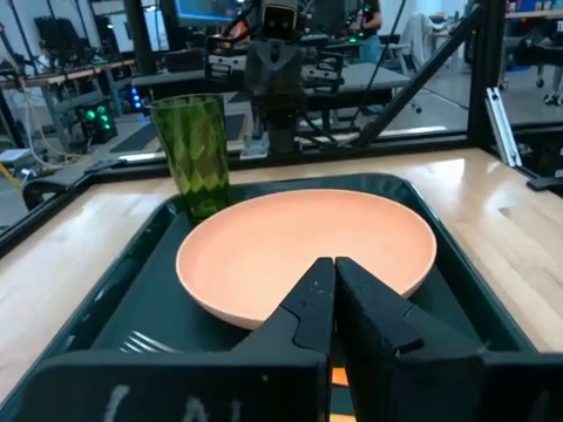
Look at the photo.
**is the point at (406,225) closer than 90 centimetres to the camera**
Yep.

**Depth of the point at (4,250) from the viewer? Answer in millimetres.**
506 millimetres.

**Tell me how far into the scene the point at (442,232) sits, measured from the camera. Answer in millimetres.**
Close to 383 millimetres.

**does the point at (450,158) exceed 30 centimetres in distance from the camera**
Yep.

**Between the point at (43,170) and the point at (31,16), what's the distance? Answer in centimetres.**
Around 191.4 centimetres.

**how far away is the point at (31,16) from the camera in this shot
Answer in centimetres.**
It's 437.4 centimetres away.

